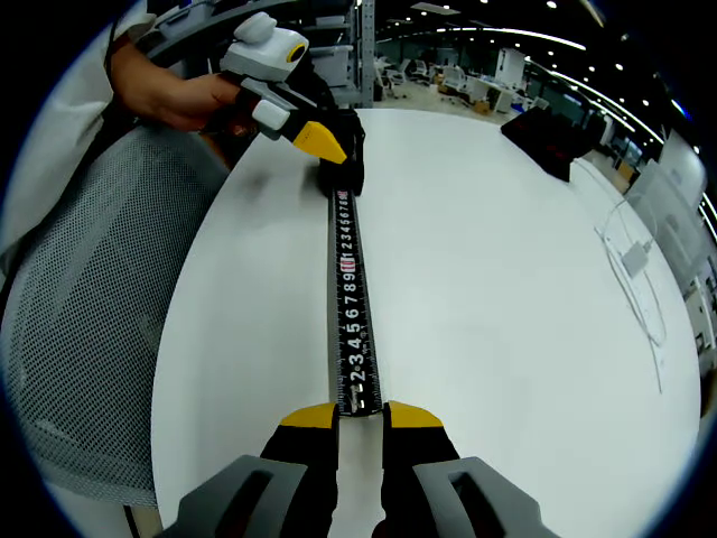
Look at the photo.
The z-distance from the camera to the blade at pixel [353, 321] is 14.8 cm.
The distance from the camera to the point at [481, 316] is 16.2 cm.
Between the point at [320, 308] and the point at [399, 389], the one that lies farther from the camera is the point at [320, 308].
The image puts the point at [240, 204] at a depth of 23.5 cm.
Comparing how far the point at [382, 246] and the point at [465, 108] are from the camera, the nearer is the point at [382, 246].
From where the picture was taken, the point at [351, 414] is about 10.9 cm away.
